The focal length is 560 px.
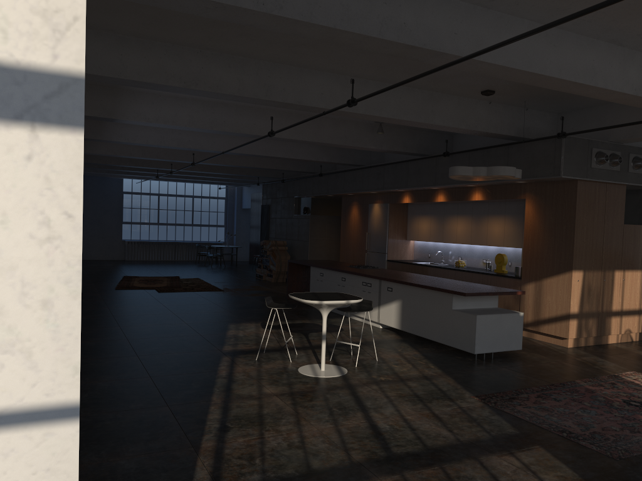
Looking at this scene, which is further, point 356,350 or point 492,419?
point 356,350

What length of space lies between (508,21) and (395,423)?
4.05 m

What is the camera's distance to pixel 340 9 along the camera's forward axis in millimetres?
4605

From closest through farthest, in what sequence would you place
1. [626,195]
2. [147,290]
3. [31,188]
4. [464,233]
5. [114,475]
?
[31,188]
[114,475]
[626,195]
[464,233]
[147,290]

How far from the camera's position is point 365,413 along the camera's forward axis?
5.45 metres

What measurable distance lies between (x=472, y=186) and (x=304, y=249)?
24.0ft

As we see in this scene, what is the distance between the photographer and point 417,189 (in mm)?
12361

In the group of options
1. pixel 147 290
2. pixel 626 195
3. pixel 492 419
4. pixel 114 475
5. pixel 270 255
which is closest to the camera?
pixel 114 475

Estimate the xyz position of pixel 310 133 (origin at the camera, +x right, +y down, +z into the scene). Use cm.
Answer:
(-68, -232, 1082)

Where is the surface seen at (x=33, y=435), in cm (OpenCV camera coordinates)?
(-65, 39, 117)

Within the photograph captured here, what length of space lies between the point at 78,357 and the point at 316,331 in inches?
333

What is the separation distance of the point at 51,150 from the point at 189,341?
7.66m

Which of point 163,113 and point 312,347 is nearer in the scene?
point 312,347

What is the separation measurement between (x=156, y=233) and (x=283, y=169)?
10774 millimetres

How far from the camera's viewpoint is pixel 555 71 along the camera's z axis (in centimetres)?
579

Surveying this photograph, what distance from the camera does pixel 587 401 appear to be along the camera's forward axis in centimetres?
607

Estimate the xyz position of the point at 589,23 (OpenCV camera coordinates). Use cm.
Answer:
(247, -231, 560)

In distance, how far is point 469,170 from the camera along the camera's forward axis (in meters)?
8.23

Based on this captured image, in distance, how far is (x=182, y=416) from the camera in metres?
5.18

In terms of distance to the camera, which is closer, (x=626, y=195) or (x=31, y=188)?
(x=31, y=188)

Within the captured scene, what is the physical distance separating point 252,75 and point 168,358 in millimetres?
3881

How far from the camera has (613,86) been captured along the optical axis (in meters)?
6.22

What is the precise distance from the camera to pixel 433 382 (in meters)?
6.66
